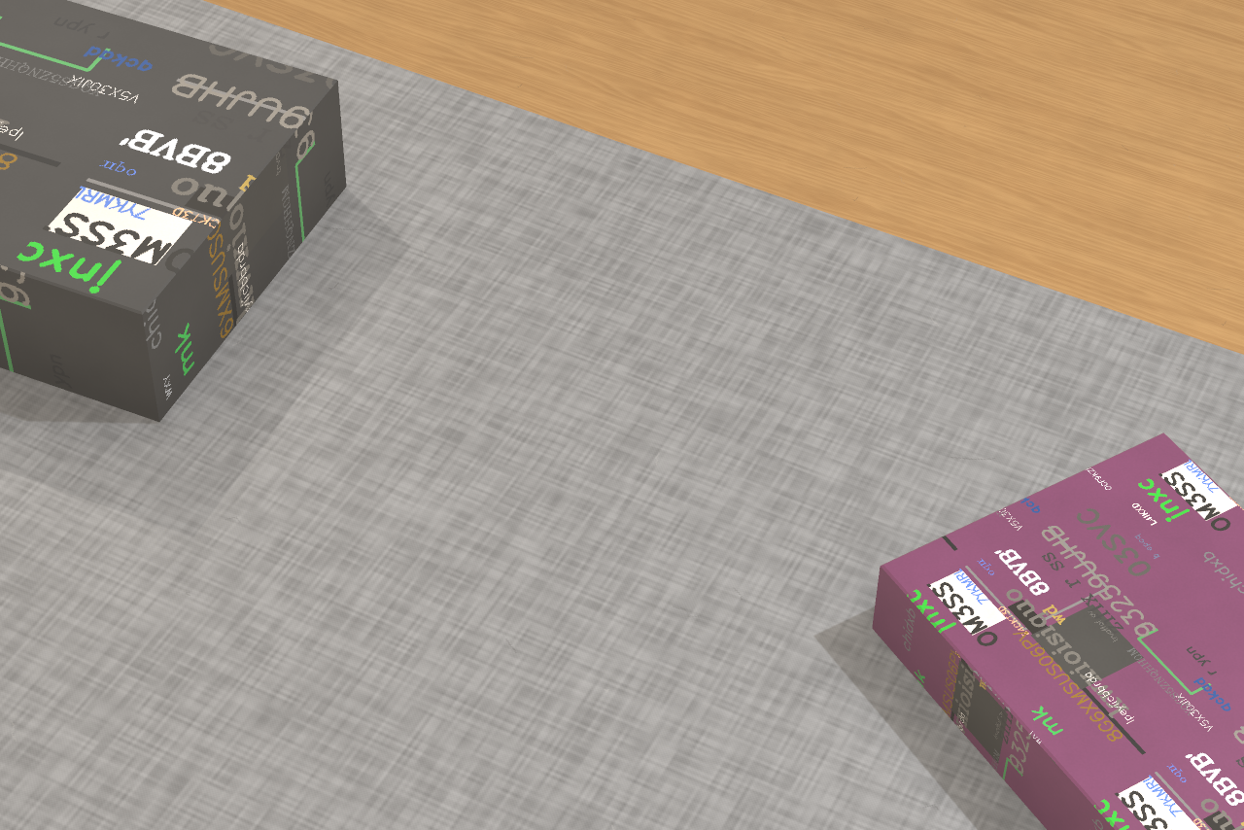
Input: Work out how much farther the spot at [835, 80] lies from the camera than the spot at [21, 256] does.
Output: Roughly 145.3 centimetres farther from the camera.
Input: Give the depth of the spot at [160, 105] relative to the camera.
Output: Approximately 104.3 centimetres.
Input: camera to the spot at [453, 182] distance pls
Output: The camera is 110.2 centimetres from the spot at [453, 182].
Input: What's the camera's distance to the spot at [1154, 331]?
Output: Somewhere near 104.3 centimetres.
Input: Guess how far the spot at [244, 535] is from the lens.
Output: 96.0 centimetres from the camera.
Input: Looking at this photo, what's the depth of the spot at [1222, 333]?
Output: Estimated at 219.9 centimetres.
